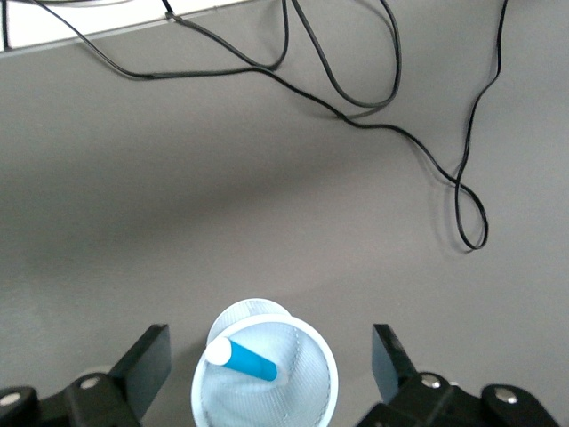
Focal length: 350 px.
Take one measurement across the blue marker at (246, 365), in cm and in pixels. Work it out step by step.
True span ≈ 1.4 cm
Edges: (244, 373), (251, 351)
Span in pixels = √((251 − 244)² + (373 − 351)²) = 23 px
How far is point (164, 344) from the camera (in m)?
0.15
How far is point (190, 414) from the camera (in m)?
0.29
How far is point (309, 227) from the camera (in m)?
0.33
